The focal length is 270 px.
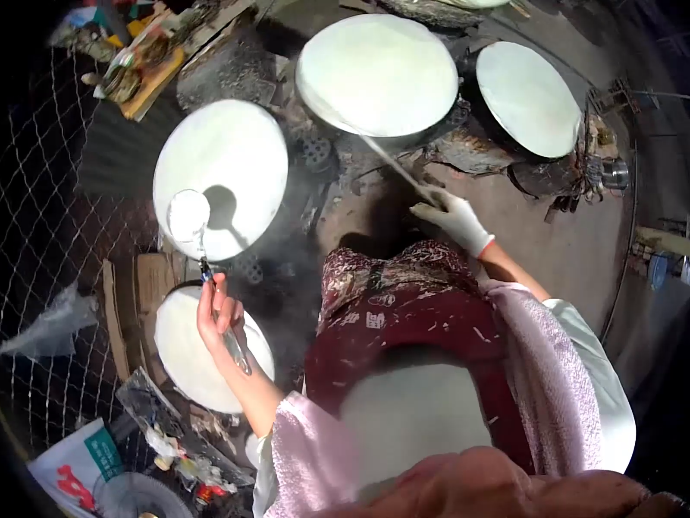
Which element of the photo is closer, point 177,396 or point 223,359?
point 223,359

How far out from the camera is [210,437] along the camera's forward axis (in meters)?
0.828

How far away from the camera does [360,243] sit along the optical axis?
137.0cm

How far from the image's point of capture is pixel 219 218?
55.1 cm

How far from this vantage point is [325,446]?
17.4 cm

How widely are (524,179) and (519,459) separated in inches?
52.93

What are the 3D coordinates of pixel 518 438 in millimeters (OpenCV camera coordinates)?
(122, 131, 128)

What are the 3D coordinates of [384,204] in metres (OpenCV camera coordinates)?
(0.191, -0.272, 1.299)

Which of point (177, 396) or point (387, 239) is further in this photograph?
point (387, 239)

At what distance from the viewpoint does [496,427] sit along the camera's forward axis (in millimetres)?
148

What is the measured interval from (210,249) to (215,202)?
0.106 meters

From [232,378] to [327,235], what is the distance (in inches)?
40.83

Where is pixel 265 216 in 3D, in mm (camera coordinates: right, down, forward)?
(-175, -94, 558)

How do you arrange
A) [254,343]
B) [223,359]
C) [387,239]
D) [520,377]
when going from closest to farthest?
[520,377] → [223,359] → [254,343] → [387,239]

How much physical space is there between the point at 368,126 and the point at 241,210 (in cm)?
32.9

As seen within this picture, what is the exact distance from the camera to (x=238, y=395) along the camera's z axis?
0.357 metres

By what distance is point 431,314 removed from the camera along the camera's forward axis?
285 mm

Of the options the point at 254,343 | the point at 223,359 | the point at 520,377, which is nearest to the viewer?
the point at 520,377

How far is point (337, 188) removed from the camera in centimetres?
129.1

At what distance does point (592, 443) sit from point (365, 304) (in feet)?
1.057

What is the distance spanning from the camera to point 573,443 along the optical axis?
0.090m

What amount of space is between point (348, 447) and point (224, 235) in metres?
0.514
